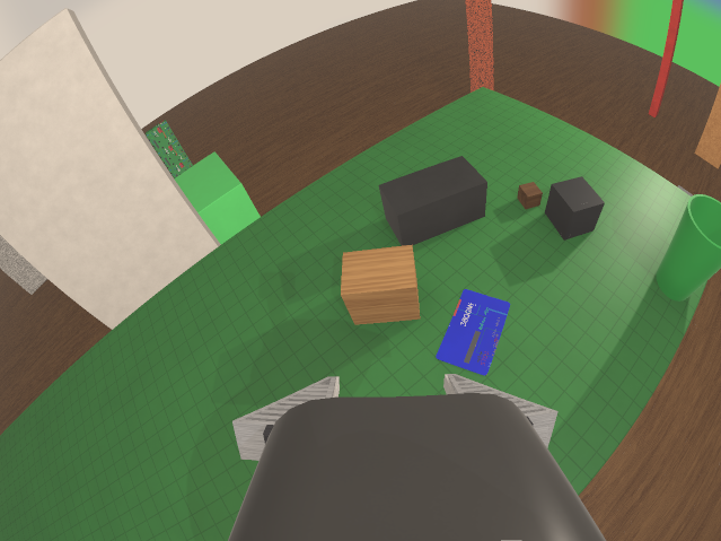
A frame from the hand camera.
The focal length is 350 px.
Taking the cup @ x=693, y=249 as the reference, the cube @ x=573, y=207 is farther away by 10.6 centimetres.
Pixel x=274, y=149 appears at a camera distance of 239.4 centimetres.
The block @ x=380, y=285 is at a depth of 32.3 centimetres.
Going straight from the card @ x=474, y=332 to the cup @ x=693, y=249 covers 25.1 centimetres.
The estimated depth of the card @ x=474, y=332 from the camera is 34.0 centimetres.
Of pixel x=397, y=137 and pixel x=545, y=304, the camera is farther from pixel x=397, y=137.
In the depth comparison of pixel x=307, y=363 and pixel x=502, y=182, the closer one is pixel x=307, y=363.
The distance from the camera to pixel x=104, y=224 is 108.7 centimetres.
